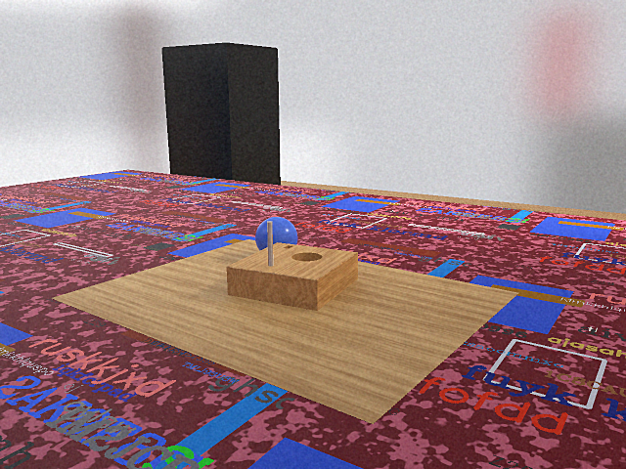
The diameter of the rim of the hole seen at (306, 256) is 25mm.
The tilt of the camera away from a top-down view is 76 deg.
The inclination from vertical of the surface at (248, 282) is 0 deg.
